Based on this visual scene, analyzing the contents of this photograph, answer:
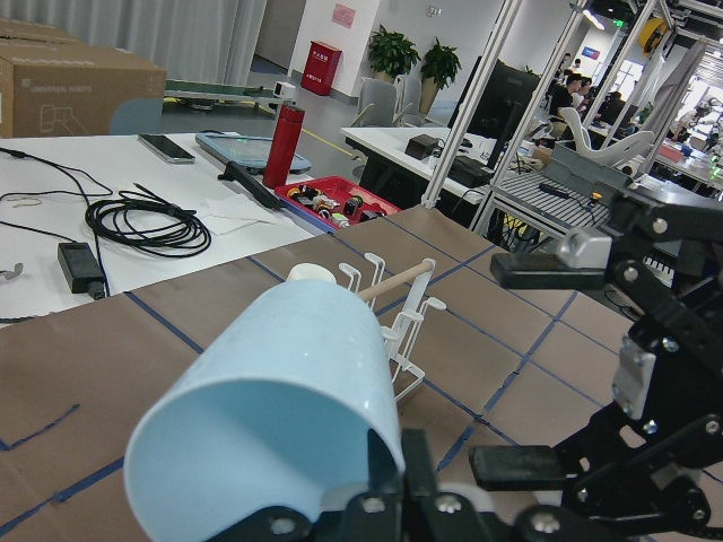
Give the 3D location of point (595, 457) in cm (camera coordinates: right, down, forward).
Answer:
(9.6, 7.9, 21.9)

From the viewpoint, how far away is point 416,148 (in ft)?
7.20

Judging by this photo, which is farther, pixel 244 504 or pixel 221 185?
pixel 221 185

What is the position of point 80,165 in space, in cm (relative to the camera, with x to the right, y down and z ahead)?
(-63.7, -23.4, 116.2)

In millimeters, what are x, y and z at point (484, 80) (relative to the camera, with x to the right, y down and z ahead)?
(273, -440, 1212)

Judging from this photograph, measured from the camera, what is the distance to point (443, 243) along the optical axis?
128.4cm

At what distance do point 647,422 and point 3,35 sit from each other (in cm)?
328.7

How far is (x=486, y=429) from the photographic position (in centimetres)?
73.9

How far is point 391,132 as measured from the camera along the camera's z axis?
2.45m

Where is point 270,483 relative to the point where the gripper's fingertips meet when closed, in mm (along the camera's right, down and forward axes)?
(-42, 9, 4)

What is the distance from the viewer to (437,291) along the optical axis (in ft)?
3.45

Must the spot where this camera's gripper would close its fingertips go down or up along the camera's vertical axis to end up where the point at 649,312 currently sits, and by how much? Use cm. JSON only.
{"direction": "up", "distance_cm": 4.3}

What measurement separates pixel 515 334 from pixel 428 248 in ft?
1.03

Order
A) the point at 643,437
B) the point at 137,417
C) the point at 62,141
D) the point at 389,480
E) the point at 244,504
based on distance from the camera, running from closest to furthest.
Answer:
the point at 389,480, the point at 244,504, the point at 643,437, the point at 137,417, the point at 62,141

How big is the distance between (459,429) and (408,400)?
7.9 cm

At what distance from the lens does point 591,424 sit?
0.23 metres

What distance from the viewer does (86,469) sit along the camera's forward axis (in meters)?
0.49

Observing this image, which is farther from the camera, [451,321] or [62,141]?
[62,141]

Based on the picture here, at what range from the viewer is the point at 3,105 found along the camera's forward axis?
7.841 feet

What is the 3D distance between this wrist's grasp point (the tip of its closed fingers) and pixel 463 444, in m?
0.58

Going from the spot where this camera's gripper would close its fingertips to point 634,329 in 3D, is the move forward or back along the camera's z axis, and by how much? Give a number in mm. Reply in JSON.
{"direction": "forward", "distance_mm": 41}

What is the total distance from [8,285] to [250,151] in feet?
2.79

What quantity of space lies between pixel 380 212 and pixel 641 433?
1.27m

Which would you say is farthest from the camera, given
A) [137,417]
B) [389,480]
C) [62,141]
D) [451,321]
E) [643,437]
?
[62,141]

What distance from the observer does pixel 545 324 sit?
1.09 metres

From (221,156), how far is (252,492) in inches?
54.29

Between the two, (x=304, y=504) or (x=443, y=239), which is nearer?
(x=304, y=504)
